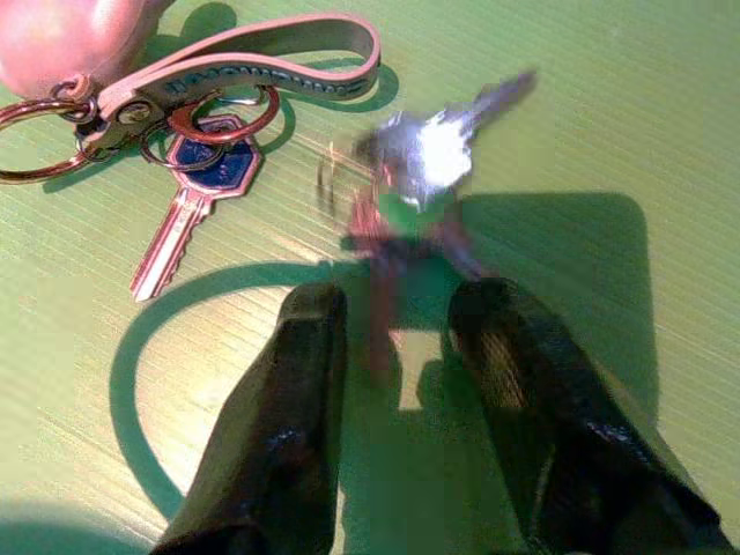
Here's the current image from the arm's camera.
If the camera were pointing due north, would the blue-headed key at [224, 179] be east or west of the pale pink charm at [54, 41]?
Answer: east
Which side of the frame, right or left, would you cut away to lose the pale pink charm at [54, 41] while keeping the blue-headed key at [224, 179]?
Answer: left
To slide the strap at [243, 54] away from the centre of the photo, which side of it should you push on, left or right?
Answer: right
A hand reaching in from which edge of the photo is less likely to knock the strap at [243, 54], right or left?
Answer: right
